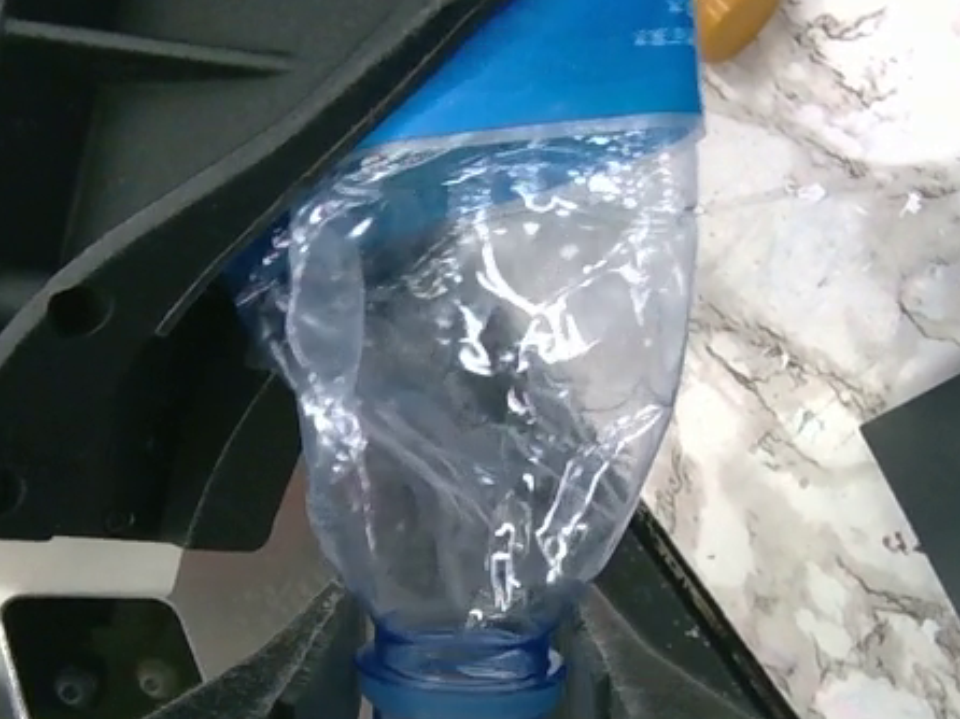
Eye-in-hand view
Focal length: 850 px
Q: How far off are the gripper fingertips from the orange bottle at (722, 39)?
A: 297 mm
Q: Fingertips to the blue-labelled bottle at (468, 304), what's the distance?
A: 55 mm
